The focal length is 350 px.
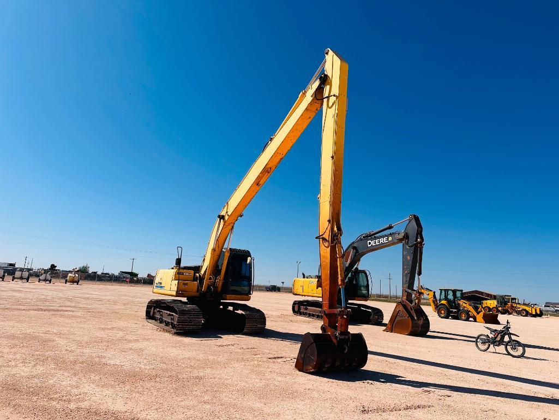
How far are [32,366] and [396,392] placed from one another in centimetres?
680

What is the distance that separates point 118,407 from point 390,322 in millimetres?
12664

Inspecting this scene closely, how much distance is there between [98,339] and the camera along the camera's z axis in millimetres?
9656

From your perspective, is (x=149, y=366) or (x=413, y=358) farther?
(x=413, y=358)

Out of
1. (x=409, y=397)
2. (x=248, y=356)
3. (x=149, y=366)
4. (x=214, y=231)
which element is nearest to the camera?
(x=409, y=397)

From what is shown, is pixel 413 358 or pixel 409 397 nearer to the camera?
pixel 409 397

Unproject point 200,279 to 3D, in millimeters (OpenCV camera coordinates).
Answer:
(-2977, 2628, 13109)

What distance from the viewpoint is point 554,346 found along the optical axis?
14141 mm

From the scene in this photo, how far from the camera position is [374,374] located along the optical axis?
24.2ft

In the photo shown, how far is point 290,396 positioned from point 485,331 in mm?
15921

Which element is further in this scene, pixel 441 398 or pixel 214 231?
pixel 214 231

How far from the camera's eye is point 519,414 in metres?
5.44

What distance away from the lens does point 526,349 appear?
13.0m

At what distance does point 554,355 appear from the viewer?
11.9 meters

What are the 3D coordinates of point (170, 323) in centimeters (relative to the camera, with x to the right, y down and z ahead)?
(-375, 392, 1204)

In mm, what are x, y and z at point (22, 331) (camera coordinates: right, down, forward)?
(-7548, 3550, 10211)

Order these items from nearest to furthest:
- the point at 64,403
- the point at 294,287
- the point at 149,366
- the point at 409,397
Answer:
the point at 64,403, the point at 409,397, the point at 149,366, the point at 294,287

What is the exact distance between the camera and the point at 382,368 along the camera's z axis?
8.08m

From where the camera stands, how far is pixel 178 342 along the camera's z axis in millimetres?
10023

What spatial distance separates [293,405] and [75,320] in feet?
37.0

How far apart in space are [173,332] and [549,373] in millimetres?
10723

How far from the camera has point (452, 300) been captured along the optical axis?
2548 centimetres

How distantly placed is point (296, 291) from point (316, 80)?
51.0 feet
